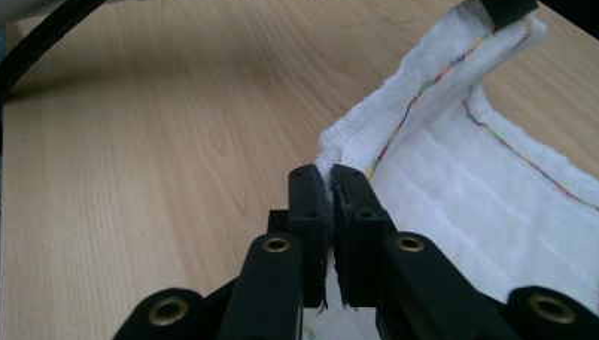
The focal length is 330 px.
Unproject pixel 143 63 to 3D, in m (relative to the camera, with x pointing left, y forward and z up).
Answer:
(0.127, 0.261, 0.087)

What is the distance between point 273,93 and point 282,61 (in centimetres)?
4.1

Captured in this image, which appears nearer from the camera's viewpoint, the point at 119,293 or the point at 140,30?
the point at 119,293

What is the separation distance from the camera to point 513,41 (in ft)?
0.690

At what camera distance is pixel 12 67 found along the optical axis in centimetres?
21.2

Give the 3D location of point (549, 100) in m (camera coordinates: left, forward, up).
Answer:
(-0.240, 0.310, 0.067)

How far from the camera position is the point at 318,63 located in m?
0.292

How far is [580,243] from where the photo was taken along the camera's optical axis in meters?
0.215

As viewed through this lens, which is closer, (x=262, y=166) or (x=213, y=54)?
(x=262, y=166)

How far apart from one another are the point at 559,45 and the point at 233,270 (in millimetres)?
439

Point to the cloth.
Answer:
[459,176]

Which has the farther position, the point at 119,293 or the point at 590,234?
the point at 590,234

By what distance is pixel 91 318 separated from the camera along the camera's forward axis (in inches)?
6.11

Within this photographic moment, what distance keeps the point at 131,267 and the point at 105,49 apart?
0.630ft

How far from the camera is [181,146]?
22.0 cm

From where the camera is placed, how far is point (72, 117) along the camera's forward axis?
0.726 ft

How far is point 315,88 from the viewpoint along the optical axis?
0.893ft

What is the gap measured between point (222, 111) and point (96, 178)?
0.095 m
